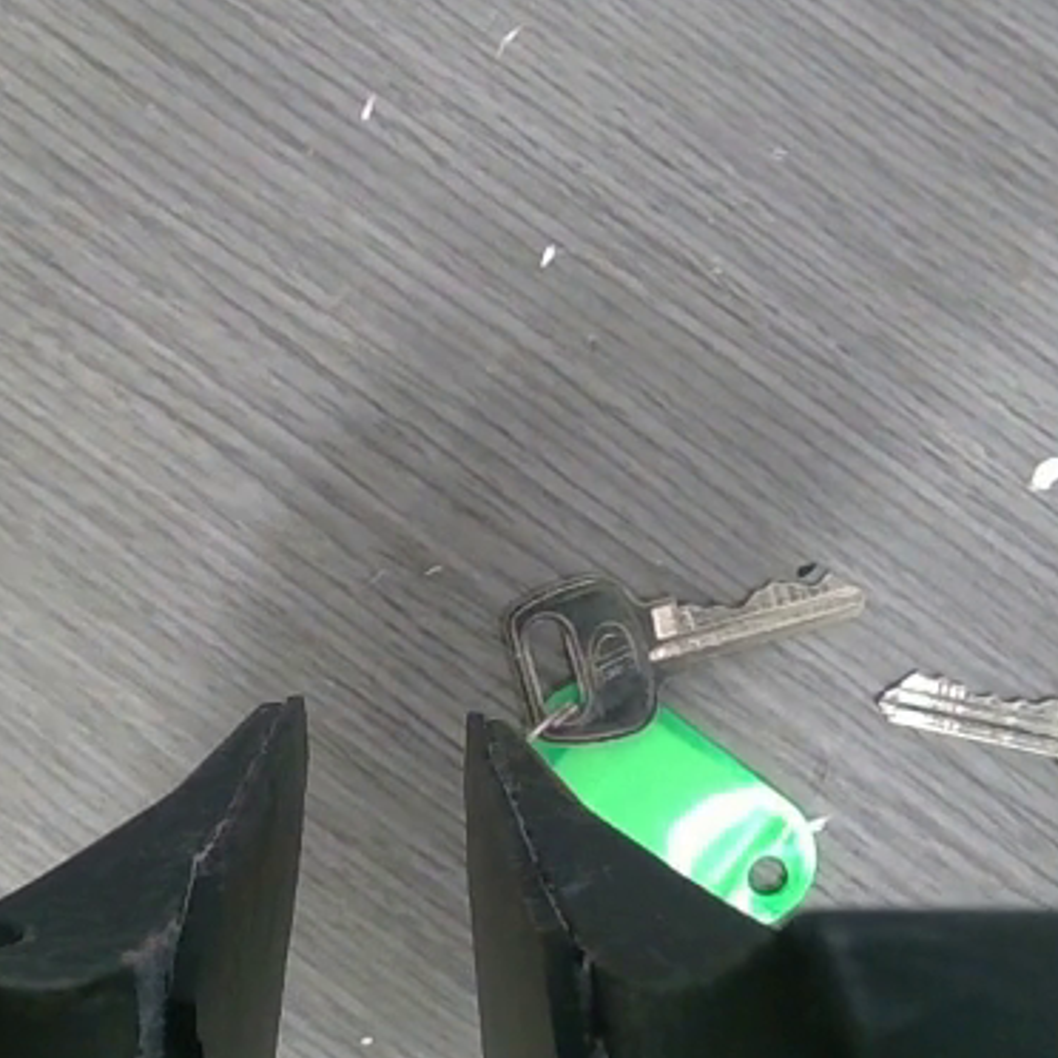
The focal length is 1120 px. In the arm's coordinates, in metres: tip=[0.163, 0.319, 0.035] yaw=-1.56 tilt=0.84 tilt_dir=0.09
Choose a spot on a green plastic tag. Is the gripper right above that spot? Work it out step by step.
Green plastic tag: at (658, 783)
Going straight down, the gripper lands at: (394, 722)
Error right in the picture ≈ 0.040 m
Error up in the picture ≈ -0.008 m
Picture right, in the arm's axes = (cos(yaw), sin(yaw)) = (cos(-1.56), sin(-1.56)) = (0.011, -1.000)
Picture up, in the arm's axes = (-sin(yaw), cos(yaw)) = (1.000, 0.011)
Move = error right × picture right + error up × picture up = 0.040 × (0.011, -1.000) + (-0.008) × (1.000, 0.011) = (-0.008, -0.040) m
Target = tip + move = (0.163, 0.319) + (-0.008, -0.040) = (0.155, 0.279) m
Length of the move = √((-0.008)² + (-0.040)²) = 0.041 m
Lined up (within 0.02 m)? 0.041 ≥ 0.02, so no
